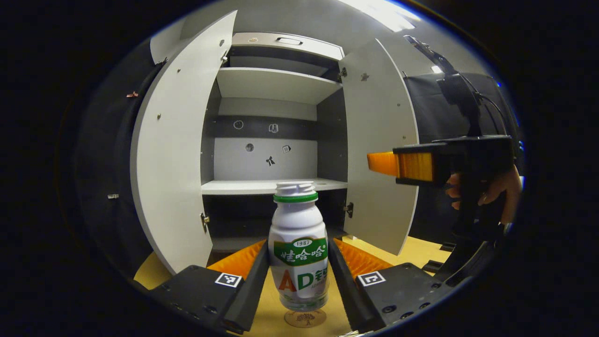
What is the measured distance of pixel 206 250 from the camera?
281mm

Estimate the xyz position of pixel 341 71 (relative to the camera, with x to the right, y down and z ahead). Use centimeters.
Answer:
(18.1, -46.3, 47.6)

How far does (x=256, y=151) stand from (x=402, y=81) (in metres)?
0.634

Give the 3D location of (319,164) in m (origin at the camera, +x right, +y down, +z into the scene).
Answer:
(0.104, -0.033, 0.728)

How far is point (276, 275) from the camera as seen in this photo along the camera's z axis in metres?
0.107

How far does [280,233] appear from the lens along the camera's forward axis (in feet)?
0.343

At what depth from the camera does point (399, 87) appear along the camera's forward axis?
26.7cm

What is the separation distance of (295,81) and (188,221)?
0.621 metres

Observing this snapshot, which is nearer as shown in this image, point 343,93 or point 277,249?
point 277,249

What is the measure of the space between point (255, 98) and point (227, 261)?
732 mm

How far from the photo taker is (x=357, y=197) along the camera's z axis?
453mm

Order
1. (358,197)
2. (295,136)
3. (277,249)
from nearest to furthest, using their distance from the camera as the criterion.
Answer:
(277,249) < (358,197) < (295,136)

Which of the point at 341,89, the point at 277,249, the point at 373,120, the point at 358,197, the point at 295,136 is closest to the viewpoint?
the point at 277,249

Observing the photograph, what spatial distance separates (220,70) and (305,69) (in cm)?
42.9

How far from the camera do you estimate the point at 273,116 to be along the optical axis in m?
0.663

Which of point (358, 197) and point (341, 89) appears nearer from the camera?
point (358, 197)

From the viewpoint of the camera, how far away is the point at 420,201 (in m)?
0.581

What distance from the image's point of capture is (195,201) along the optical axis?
0.940 ft

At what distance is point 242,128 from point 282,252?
0.638 meters

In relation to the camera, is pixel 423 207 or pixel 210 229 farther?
pixel 423 207

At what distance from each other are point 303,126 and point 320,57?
0.406 m

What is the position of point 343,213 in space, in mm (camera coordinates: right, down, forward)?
(170, 186, 520)

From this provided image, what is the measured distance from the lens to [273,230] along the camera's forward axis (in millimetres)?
110
